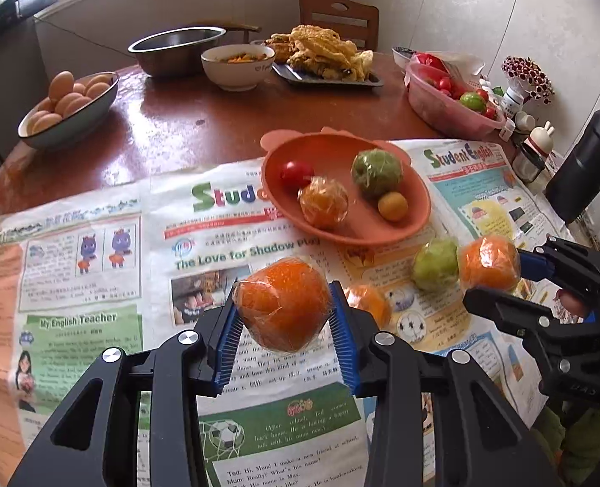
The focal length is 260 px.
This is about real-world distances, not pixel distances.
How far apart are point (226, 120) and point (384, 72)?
0.441 metres

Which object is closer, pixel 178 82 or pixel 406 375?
pixel 406 375

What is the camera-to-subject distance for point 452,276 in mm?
174

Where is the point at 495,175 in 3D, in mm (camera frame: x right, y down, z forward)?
(319, -103, 325)

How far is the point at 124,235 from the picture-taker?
0.183m

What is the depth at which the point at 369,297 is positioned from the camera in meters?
0.156

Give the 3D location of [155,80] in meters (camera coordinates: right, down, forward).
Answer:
(-0.261, -0.295, 0.354)

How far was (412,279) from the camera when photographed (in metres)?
0.194

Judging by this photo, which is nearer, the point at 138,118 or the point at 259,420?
the point at 259,420

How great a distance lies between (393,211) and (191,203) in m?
0.177

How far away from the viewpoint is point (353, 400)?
0.147 meters

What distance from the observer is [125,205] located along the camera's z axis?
0.647ft

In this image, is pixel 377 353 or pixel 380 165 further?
pixel 380 165

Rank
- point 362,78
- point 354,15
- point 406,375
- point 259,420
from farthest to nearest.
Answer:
point 354,15 → point 362,78 → point 259,420 → point 406,375

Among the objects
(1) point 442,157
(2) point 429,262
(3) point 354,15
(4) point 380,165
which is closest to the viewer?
(2) point 429,262

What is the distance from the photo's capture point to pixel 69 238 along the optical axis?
17.0 centimetres

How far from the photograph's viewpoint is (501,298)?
103 millimetres

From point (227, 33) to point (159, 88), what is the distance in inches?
32.94

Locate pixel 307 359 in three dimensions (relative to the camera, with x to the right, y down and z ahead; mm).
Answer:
(6, 76, 159)

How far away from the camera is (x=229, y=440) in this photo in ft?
0.400

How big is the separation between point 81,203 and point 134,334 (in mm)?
150

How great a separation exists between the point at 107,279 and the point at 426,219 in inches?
10.52

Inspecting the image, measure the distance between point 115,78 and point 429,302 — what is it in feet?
1.639
